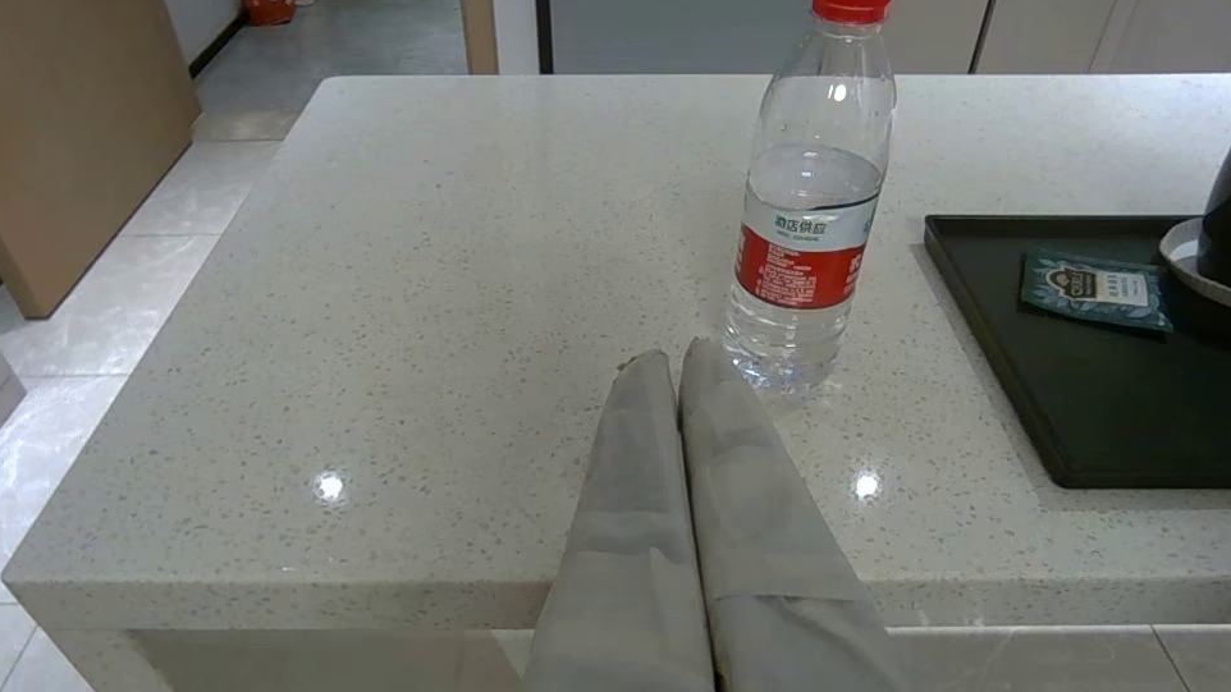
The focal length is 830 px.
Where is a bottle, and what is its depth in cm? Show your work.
Location: (828, 100)
Edges: (751, 159), (880, 184)
Size in the image = sqrt((880 - 751)^2 + (184 - 159)^2) = 131 px
Actual size: about 6.1 cm
Distance from the camera = focal length * actual size / size in the image = 830 * 6.1 / 131 = 38.6 cm
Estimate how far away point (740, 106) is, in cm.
72.4
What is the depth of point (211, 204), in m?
2.191
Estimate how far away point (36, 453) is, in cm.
156.3
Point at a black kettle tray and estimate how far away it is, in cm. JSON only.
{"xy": [1152, 411], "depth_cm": 44.4}
